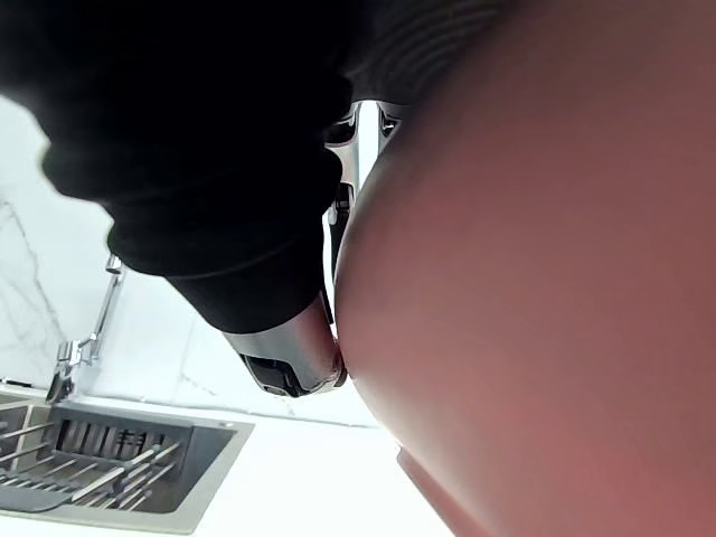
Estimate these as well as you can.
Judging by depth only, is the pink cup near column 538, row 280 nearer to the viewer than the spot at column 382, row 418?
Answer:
yes
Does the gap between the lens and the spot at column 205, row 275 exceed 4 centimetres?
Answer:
yes
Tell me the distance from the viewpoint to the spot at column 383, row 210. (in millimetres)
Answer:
It's about 74 millimetres away.
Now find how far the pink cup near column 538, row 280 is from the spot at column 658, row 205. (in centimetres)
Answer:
It's about 1.6 centimetres.
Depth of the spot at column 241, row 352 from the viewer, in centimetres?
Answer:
8.8 centimetres.
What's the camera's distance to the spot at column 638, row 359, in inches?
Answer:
That's 1.7 inches.
